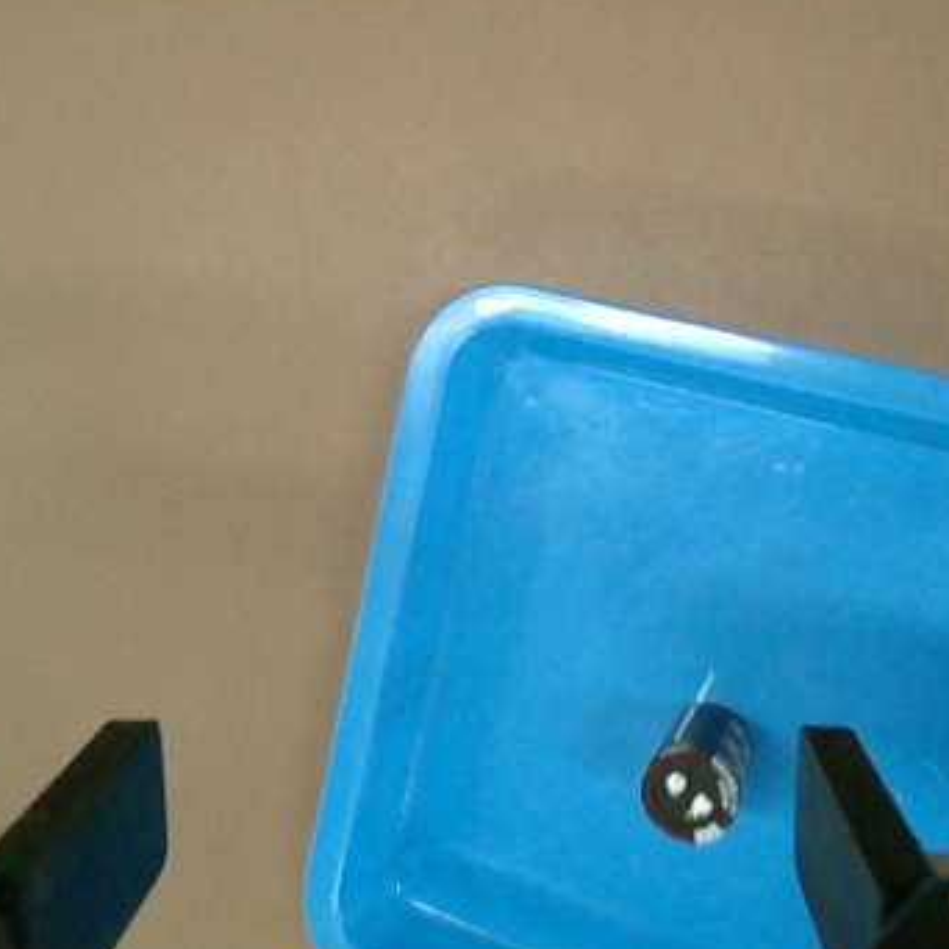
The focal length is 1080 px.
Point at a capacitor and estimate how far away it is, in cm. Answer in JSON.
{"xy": [695, 775], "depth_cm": 32.7}
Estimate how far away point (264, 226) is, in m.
0.420
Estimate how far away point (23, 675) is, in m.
0.457
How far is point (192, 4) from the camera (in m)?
0.428
